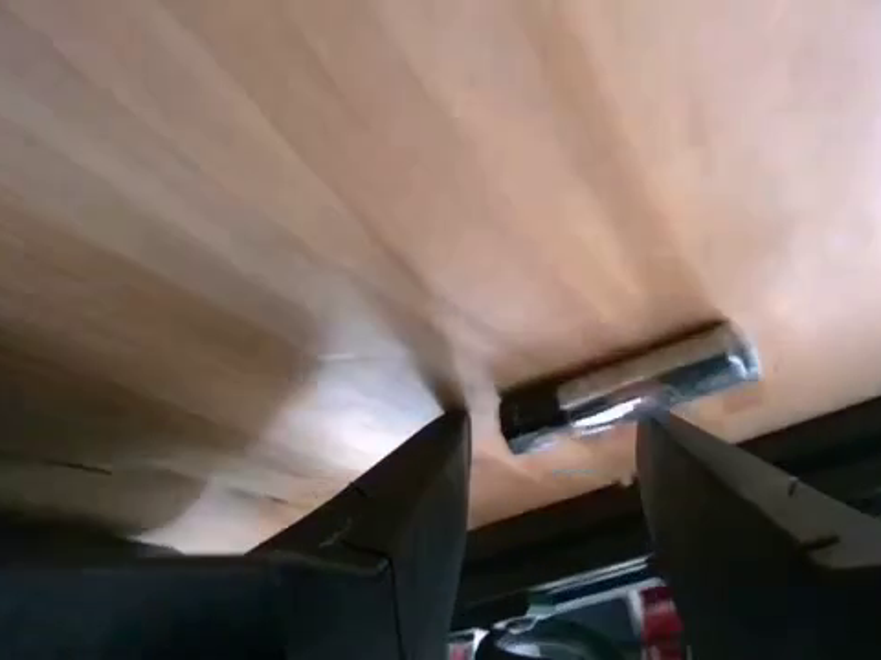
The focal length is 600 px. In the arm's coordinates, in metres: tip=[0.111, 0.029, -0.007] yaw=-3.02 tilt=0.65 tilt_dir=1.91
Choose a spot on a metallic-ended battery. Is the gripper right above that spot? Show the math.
Metallic-ended battery: pixel (632, 395)
Spot straight below the gripper: (563, 435)
Gap right in the image ≈ 0.012 m
Gap up in the image ≈ 0.010 m
Image right, in the arm's axes = (cos(yaw), sin(yaw)) = (cos(-3.02), sin(-3.02)) = (-0.993, -0.121)
Image up, in the arm's axes = (-sin(yaw), cos(yaw)) = (0.121, -0.993)
Move = gap right * image right + gap up * image up = 0.012 * (-0.993, -0.121) + 0.010 * (0.121, -0.993) = (-0.011, -0.011) m
Target = tip + move = (0.111, 0.029) + (-0.011, -0.011) = (0.100, 0.018) m
Length of the move = sqrt((-0.011)^2 + (-0.011)^2) = 0.016 m
Lined up (within 0.02 m)? 0.016 < 0.02, so yes
